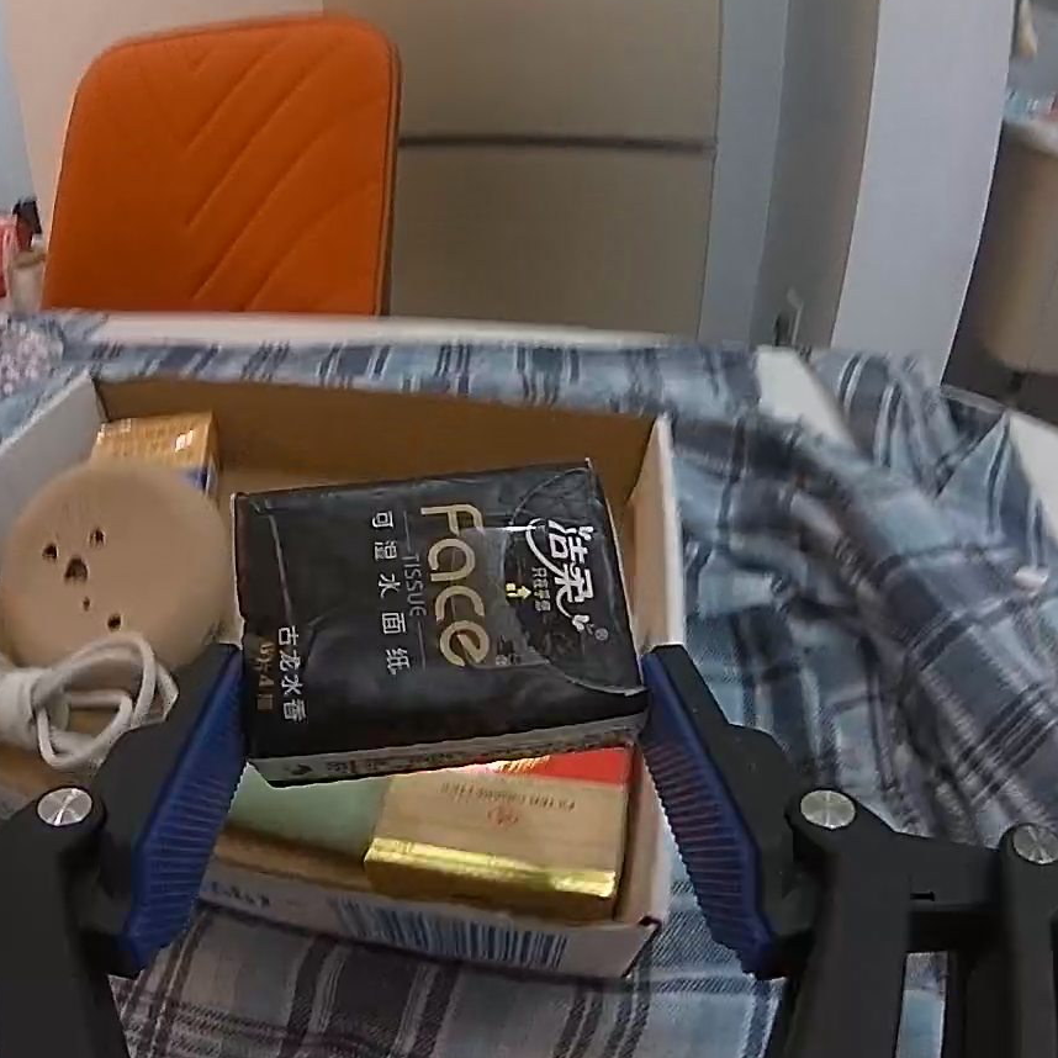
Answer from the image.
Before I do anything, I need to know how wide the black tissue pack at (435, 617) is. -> Looks like 6.2 centimeters.
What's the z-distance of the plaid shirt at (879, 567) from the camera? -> About 21.2 centimeters from the camera.
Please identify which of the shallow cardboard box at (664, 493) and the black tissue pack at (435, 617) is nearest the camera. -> The black tissue pack is in front.
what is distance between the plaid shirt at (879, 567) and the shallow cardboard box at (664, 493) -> Around 7.7 centimeters, point to point.
